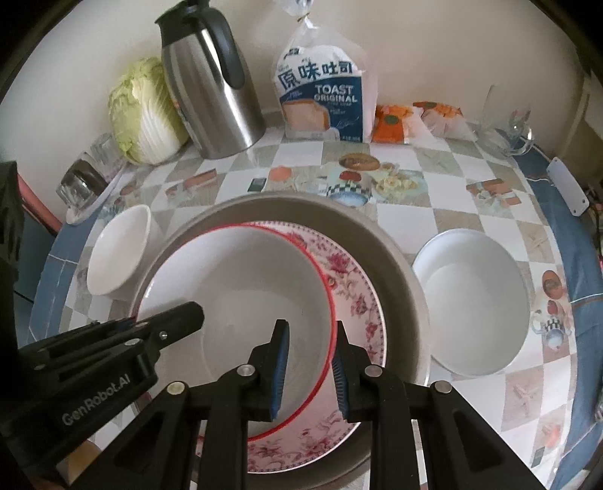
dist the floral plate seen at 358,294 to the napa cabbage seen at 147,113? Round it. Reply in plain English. Taking depth into account, the floral plate seen at 358,294 and the napa cabbage seen at 147,113 are 40 centimetres apart.
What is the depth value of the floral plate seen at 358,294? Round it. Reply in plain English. Relative to the camera, the floral plate seen at 358,294 sits at a depth of 15 centimetres.
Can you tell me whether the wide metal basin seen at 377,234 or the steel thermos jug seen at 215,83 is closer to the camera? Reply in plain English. Between the wide metal basin seen at 377,234 and the steel thermos jug seen at 215,83, the one that comes first in depth is the wide metal basin.
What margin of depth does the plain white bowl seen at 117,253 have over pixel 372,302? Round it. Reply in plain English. The depth offset of the plain white bowl seen at 117,253 relative to pixel 372,302 is 10 centimetres.
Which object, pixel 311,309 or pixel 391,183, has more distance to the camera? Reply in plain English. Seen from the camera, of pixel 311,309 and pixel 391,183 the further one is pixel 391,183.
